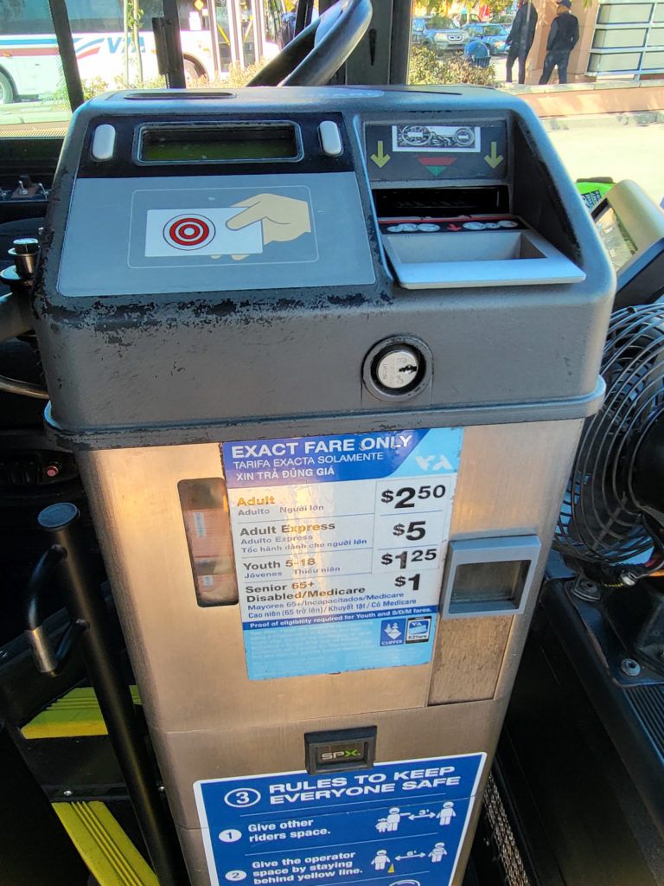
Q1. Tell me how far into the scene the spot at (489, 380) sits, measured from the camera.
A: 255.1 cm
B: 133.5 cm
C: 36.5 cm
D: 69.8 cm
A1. D

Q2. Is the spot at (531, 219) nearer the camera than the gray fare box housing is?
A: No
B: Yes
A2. A

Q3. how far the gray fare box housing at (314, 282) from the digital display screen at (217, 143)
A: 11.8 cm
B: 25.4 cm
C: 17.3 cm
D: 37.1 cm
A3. C

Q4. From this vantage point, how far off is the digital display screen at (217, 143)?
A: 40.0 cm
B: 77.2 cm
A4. B

